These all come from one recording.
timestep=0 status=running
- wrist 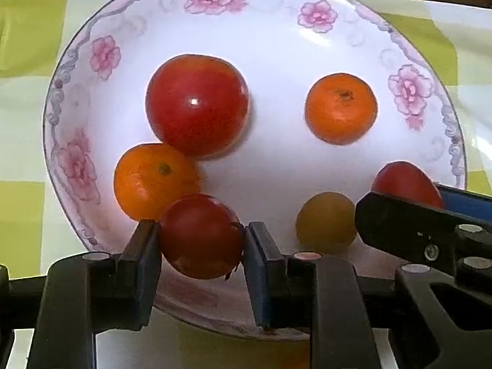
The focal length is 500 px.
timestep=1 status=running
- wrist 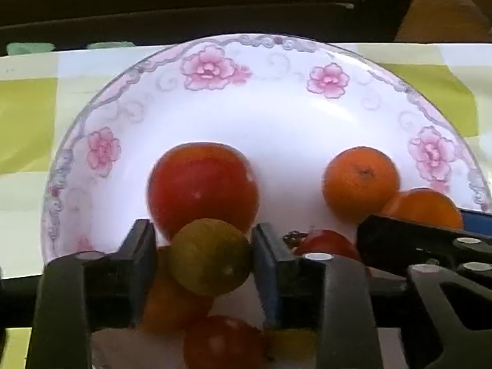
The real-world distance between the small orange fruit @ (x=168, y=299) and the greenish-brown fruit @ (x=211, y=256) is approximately 35mm.
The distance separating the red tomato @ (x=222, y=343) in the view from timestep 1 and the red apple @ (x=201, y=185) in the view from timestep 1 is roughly 56mm.
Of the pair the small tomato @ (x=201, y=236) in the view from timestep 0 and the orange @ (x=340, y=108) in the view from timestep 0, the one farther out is the orange.
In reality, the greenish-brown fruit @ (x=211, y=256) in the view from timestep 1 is 24mm wide.
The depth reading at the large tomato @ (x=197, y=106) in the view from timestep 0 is 195mm.
